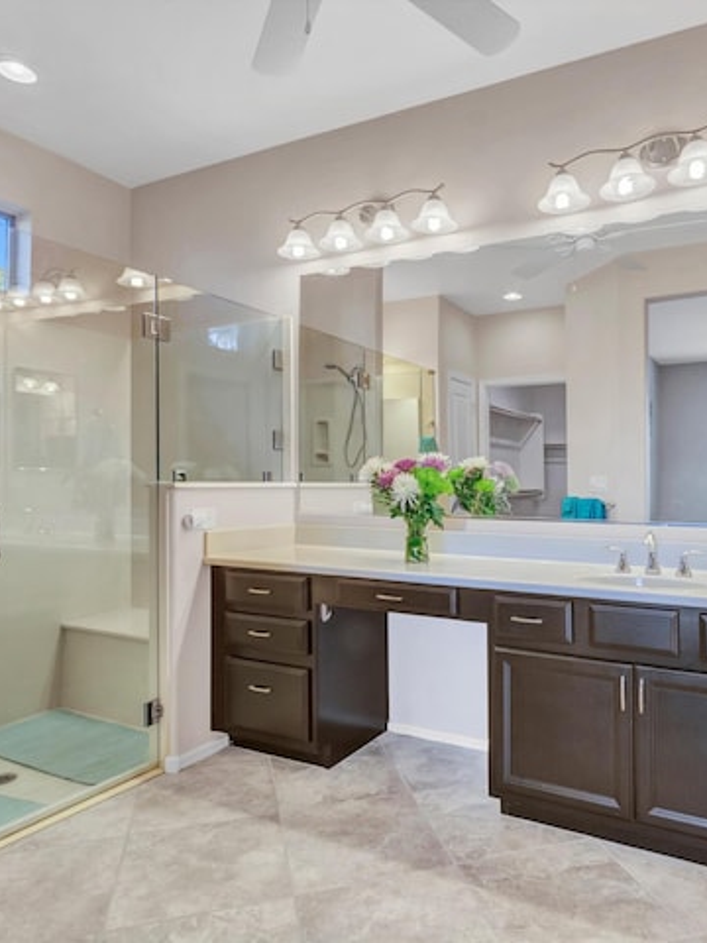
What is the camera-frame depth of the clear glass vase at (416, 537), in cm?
270.9
